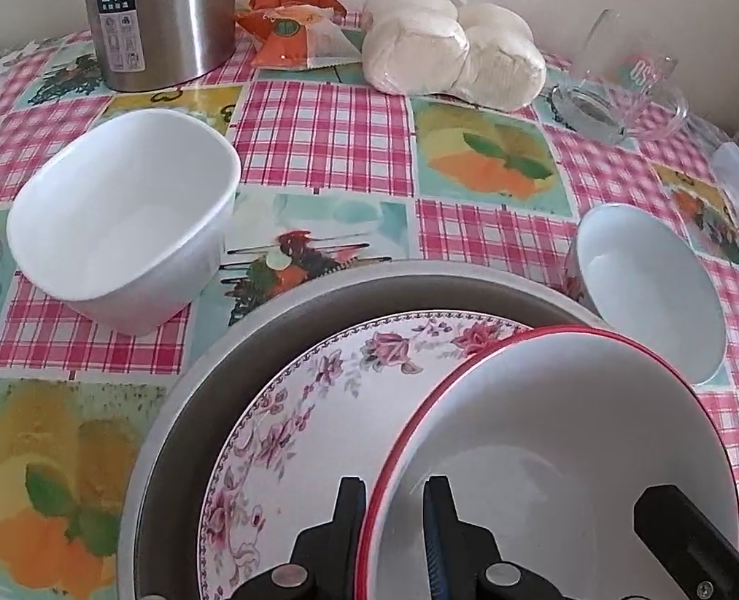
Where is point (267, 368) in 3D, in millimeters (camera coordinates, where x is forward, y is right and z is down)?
(152, -36, 23)

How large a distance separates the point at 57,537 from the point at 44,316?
0.121 meters

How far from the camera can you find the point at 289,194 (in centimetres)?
26.8

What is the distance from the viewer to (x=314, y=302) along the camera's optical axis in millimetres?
164

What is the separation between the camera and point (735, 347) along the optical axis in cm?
27.2

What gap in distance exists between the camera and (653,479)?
0.112m

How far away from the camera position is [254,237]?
0.814 feet

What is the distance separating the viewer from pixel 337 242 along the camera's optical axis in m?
0.254

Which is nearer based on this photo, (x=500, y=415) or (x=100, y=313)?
(x=500, y=415)

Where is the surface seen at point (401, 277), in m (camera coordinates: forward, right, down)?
(0.174, 0.012, -0.009)

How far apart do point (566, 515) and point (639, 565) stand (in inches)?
1.25

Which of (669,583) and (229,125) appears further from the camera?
(229,125)

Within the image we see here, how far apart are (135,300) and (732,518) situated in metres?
0.227

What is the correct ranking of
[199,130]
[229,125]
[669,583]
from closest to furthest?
[669,583], [199,130], [229,125]

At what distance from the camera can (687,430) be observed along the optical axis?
0.339 ft

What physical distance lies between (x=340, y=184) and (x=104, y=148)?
0.145m

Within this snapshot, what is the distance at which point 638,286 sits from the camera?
0.240 meters
